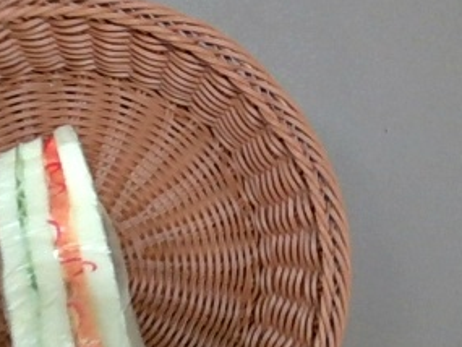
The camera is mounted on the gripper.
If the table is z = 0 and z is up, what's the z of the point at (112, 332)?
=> 4.6 inches.
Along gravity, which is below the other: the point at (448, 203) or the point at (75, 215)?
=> The point at (448, 203).
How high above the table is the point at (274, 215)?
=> 1.1 inches.
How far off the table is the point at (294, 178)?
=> 1.9 inches.
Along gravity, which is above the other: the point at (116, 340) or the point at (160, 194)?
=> The point at (116, 340).
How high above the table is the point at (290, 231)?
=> 1.4 inches.
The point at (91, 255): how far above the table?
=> 3.6 inches.
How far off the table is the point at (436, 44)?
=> 0.0 inches.
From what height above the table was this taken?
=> 14.5 inches.
